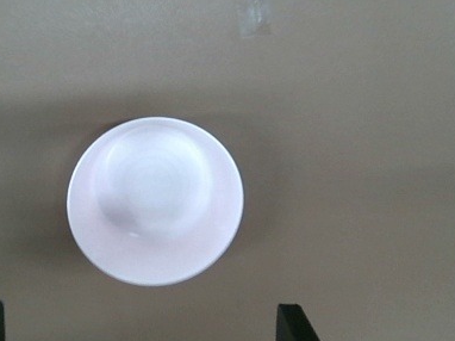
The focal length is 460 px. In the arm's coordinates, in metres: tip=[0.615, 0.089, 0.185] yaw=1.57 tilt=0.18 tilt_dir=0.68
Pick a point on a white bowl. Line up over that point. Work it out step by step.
White bowl: at (156, 198)
Spot straight below the gripper: (128, 164)
Error right in the image ≈ 0.020 m
Error up in the image ≈ -0.028 m
Image right, in the arm's axes = (cos(yaw), sin(yaw)) = (cos(1.57), sin(1.57)) = (0.001, 1.000)
Image up, in the arm's axes = (-sin(yaw), cos(yaw)) = (-1.000, 0.001)
Move = error right × image right + error up × image up = 0.020 × (0.001, 1.000) + (-0.028) × (-1.000, 0.001) = (0.028, 0.020) m
Goal = tip + move = (0.615, 0.089) + (0.028, 0.020) = (0.643, 0.109) m
Length of the move = √(0.028² + 0.020²) = 0.034 m
Already lined up (within 0.02 m)? 0.034 ≥ 0.02, so no
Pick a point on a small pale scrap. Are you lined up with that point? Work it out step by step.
Small pale scrap: at (254, 7)
Spot straight below the gripper: (128, 164)
Error right in the image ≈ 0.096 m
Error up in the image ≈ 0.112 m
Image right, in the arm's axes = (cos(yaw), sin(yaw)) = (cos(1.57), sin(1.57)) = (0.001, 1.000)
Image up, in the arm's axes = (-sin(yaw), cos(yaw)) = (-1.000, 0.001)
Move = error right × image right + error up × image up = 0.096 × (0.001, 1.000) + 0.112 × (-1.000, 0.001) = (-0.112, 0.096) m
Goal = tip + move = (0.615, 0.089) + (-0.112, 0.096) = (0.503, 0.185) m
Length of the move = √((-0.112)² + 0.096²) = 0.148 m
Lined up (within 0.02 m)? 0.148 ≥ 0.02, so no
